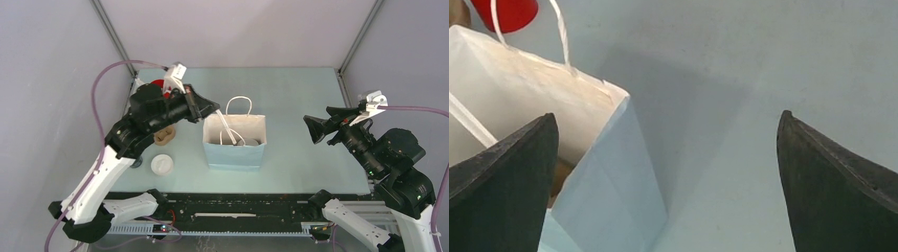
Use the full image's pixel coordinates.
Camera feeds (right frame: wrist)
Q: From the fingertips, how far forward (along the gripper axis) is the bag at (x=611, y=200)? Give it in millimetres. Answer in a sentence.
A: For the fingertips to be even with the bag at (x=611, y=200), the arm must advance 83 mm.
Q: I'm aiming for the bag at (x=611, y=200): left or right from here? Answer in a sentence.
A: Relative to the gripper, the bag at (x=611, y=200) is on the left.
